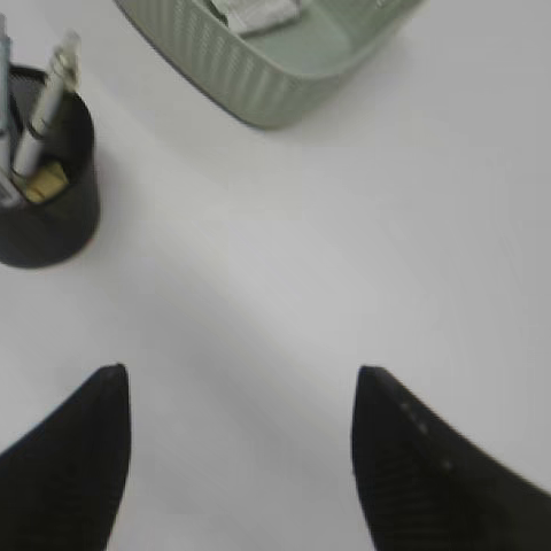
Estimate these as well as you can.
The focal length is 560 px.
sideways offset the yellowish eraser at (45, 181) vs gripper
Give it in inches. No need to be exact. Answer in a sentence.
The side-to-side move that centers the gripper on the yellowish eraser at (45, 181) is 4 inches to the left.
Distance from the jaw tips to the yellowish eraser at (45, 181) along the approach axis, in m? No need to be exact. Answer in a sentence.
The yellowish eraser at (45, 181) lies ahead of the gripper tips, along the gripper axis, by 0.22 meters.
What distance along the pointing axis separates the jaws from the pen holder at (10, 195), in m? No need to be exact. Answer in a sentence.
Along the tool axis, the pen holder at (10, 195) sits beyond the tool tip by 0.19 meters.
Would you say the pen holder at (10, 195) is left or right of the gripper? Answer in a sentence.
Aligning the TCP with the pen holder at (10, 195) requires a shift to the left.
